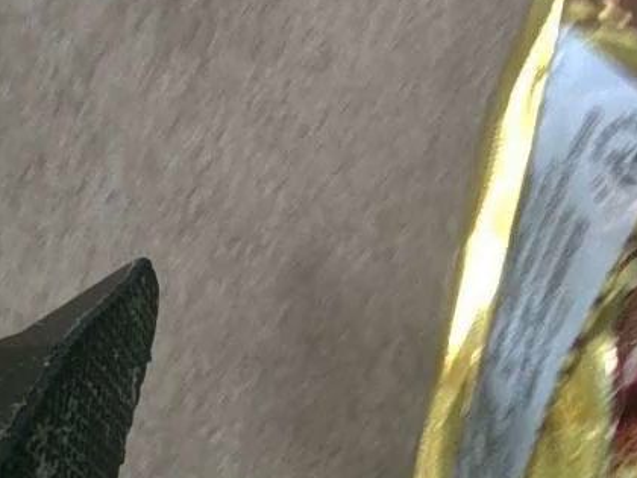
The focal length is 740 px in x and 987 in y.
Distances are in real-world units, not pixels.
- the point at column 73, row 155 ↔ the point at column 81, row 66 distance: 17 millimetres
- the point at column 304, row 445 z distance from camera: 185 millimetres
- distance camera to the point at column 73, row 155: 194 millimetres
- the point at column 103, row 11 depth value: 196 millimetres
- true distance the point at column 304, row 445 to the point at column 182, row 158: 62 millimetres
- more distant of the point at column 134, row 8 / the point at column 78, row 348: the point at column 134, row 8
